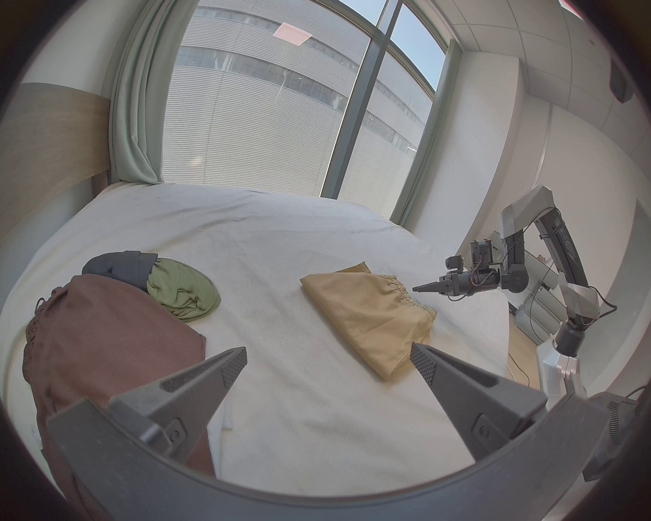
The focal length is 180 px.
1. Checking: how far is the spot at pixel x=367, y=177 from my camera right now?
Roughly 159.4 cm.
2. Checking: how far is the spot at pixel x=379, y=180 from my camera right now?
Roughly 169.0 cm.
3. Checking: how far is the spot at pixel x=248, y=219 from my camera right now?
Roughly 59.8 cm.
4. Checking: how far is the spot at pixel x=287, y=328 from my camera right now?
Roughly 27.9 cm.
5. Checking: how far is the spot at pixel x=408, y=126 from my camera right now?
Roughly 144.9 cm.
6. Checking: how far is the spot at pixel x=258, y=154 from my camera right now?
Roughly 105.7 cm.
